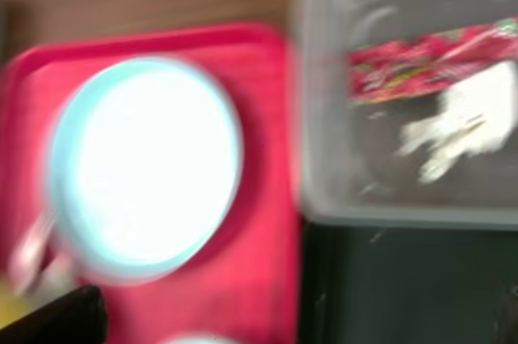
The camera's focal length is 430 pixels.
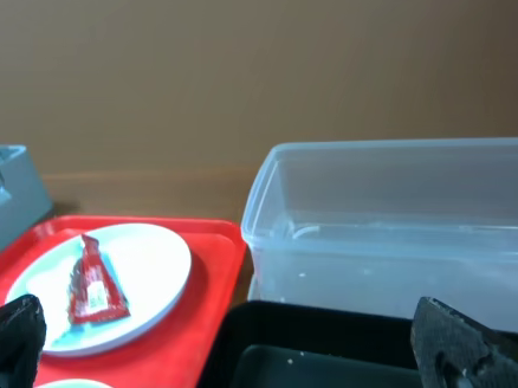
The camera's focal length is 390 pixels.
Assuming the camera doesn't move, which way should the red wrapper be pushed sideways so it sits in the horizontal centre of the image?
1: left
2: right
2
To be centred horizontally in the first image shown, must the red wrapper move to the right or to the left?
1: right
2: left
2
